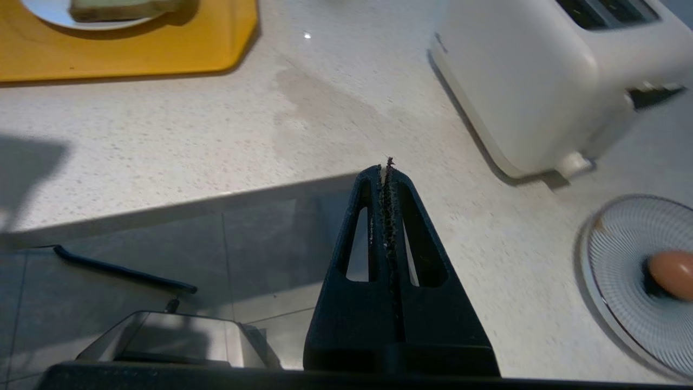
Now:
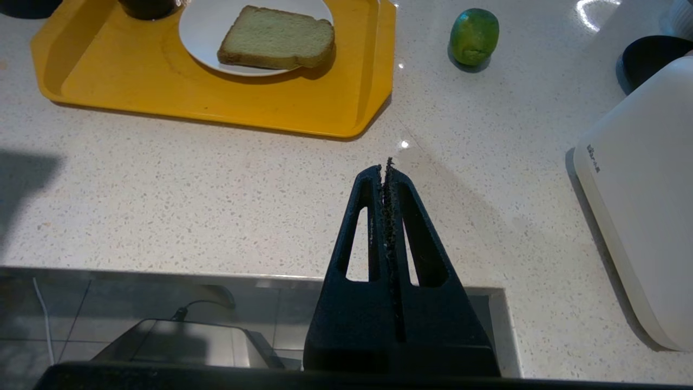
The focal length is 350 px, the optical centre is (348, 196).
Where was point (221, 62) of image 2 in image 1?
[76, 20]
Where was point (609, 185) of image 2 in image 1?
[455, 61]
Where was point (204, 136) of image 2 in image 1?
[76, 95]
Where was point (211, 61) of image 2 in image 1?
[65, 21]
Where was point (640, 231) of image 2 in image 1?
[480, 89]
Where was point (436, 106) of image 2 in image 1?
[305, 30]
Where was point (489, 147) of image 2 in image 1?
[359, 56]
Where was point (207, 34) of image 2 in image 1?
out of view
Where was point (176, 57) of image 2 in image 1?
[23, 24]
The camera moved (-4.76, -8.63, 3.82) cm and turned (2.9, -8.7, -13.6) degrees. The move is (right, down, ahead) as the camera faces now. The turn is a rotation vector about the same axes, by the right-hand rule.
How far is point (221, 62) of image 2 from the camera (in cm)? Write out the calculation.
Match in image 1: (76, 20)
Lens distortion: small
Corrected for the turn = (76, 20) rotated by (-2.9, 8.7, 13.6) degrees = (198, 9)
Shift in y = 9 - 62 = -53 px
Pixels from centre = 9 - 196 = -187 px
Depth = (focal length * move down - pixels from centre * move ahead) / shift = (350 * (-8.63) - (-187) * 3.82) / (-53) = (-3020.5 - (-714.34)) / (-53) = -2306.16 / (-53) = 43.5 cm
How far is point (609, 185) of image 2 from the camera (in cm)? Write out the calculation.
Match in image 1: (455, 61)
Lens distortion: small
Corrected for the turn = (455, 61) rotated by (-2.9, 8.7, 13.6) degrees = (543, 109)
Shift in y = 109 - 185 = -76 px
Pixels from centre = 109 - 196 = -87 px
Depth = (focal length * move down - pixels from centre * move ahead) / shift = (350 * (-8.63) - (-87) * 3.82) / (-76) = (-3020.5 - (-332.34)) / (-76) = -2688.16 / (-76) = 35.4 cm
